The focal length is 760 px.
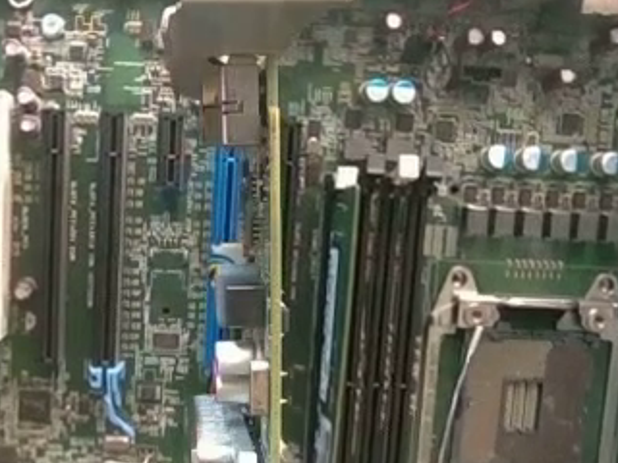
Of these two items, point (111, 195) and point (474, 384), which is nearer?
point (111, 195)

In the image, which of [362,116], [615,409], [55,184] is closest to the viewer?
[55,184]

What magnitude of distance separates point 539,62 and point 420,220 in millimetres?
71

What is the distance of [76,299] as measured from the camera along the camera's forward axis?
0.267 meters

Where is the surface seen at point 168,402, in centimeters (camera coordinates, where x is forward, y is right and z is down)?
(27.5, -5.2, 6.3)

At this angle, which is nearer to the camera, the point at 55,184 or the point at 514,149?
the point at 55,184

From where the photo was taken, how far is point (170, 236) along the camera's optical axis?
273mm

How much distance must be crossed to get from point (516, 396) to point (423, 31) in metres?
0.139

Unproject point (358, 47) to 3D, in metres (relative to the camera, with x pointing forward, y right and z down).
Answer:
(0.282, 0.016, -0.065)

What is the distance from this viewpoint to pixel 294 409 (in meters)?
0.284

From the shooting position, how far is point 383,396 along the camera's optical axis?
287mm

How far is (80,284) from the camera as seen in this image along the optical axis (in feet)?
0.876

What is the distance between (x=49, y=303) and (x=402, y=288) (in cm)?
12.8

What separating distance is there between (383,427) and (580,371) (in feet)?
0.253

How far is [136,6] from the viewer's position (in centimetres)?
26.8

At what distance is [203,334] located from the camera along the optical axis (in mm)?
276

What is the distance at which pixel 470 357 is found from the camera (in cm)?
29.2
